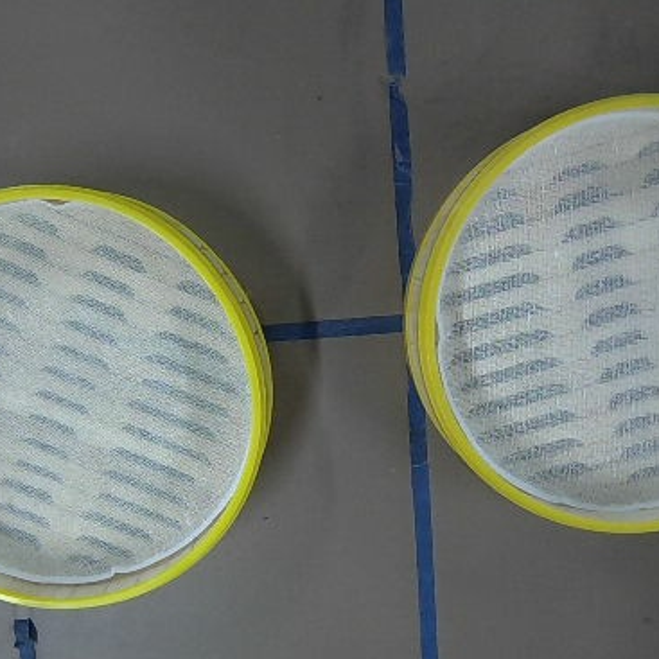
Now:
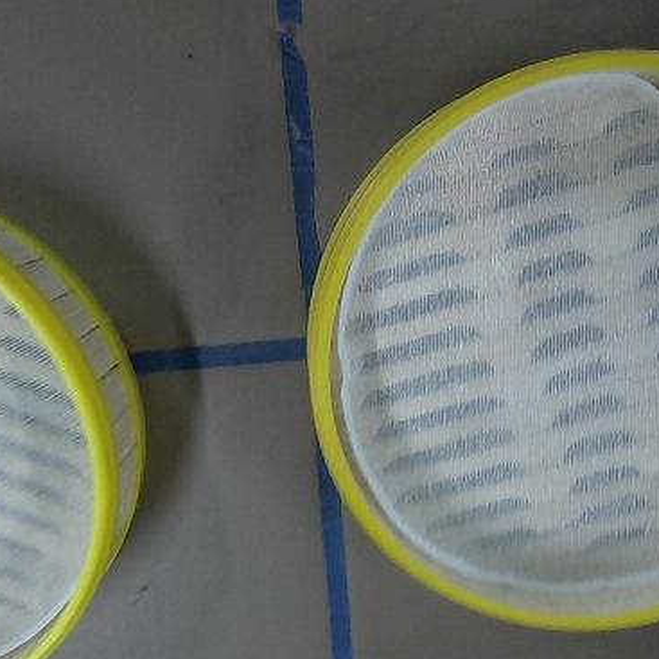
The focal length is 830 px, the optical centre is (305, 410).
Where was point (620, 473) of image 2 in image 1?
[652, 418]
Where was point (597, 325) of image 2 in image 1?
[633, 303]
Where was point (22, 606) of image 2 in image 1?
[176, 522]
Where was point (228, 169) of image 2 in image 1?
[346, 182]
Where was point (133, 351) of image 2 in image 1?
[265, 324]
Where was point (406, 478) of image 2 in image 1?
[485, 421]
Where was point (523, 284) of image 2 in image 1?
[576, 270]
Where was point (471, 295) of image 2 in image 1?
[536, 278]
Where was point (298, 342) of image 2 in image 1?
[396, 317]
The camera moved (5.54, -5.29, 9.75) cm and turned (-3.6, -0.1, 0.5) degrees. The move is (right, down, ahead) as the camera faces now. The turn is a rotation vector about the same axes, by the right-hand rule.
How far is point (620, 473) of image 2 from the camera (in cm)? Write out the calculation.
In image 1: (652, 418)
Lens distortion: small
Without the rotation = (652, 418) rotated by (3.6, 0.1, -0.5) degrees = (654, 363)
Disparity in y = 363 - 473 = -110 px
Pixels from centre = 363 - 410 = -47 px
Depth = (focal length * move down - pixels from centre * move ahead) / disparity = (830 * (-5.29) - (-47) * 9.75) / (-110) = (-4390.7 - (-458.25)) / (-110) = -3932.45 / (-110) = 35.7 cm
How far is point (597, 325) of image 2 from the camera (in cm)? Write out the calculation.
In image 1: (633, 303)
Lens distortion: small
Without the rotation = (633, 303) rotated by (3.6, 0.1, -0.5) degrees = (637, 246)
Disparity in y = 246 - 325 = -79 px
Pixels from centre = 246 - 410 = -164 px
Depth = (focal length * move down - pixels from centre * move ahead) / disparity = (830 * (-5.29) - (-164) * 9.75) / (-79) = (-4390.7 - (-1599)) / (-79) = -2791.7 / (-79) = 35.3 cm
